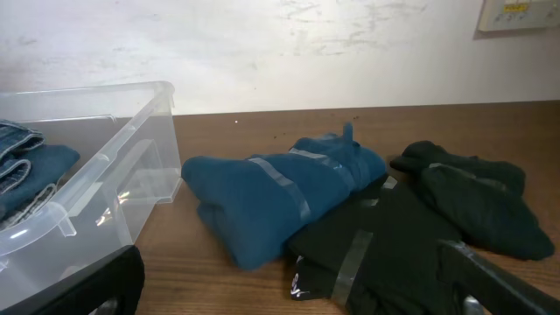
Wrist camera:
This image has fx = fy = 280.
Relative to the jaws, the side-to-side position of the container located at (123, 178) is 0.14 m left.
Looking down the gripper's axis, the fingertips are behind the container by 0.15 m.
In the pointing direction, the distance still to close between the jaws and the blue garment located at (265, 193) is 0.15 m.
